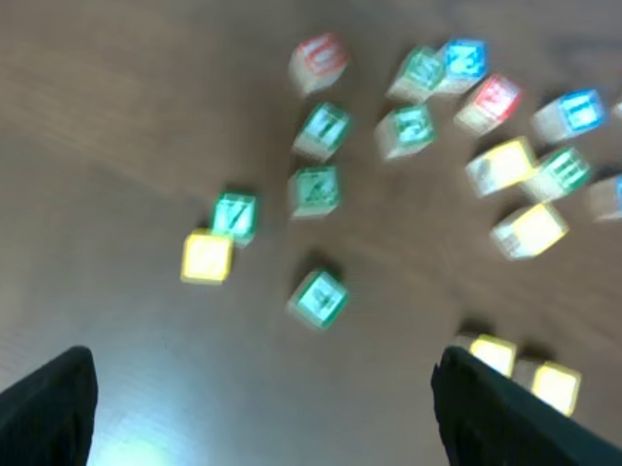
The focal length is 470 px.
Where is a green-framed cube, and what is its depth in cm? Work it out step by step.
Pixel: (313, 189)
Opposite edges: (311, 167), (317, 215)
Apparent span = sqrt((317 - 311)^2 + (215 - 167)^2) = 48 px
True span: about 3.6 cm
Distance = focal length * true span / apparent span = 470 * 3.6 / 48 = 35.2 cm
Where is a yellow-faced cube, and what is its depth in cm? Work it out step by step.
Pixel: (209, 249)
Opposite edges: (203, 282), (210, 234)
Apparent span = sqrt((210 - 203)^2 + (282 - 234)^2) = 49 px
True span: about 3.4 cm
Distance = focal length * true span / apparent span = 470 * 3.4 / 49 = 32.6 cm
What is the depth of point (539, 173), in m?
0.370
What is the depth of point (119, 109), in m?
0.376
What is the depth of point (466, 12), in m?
0.417
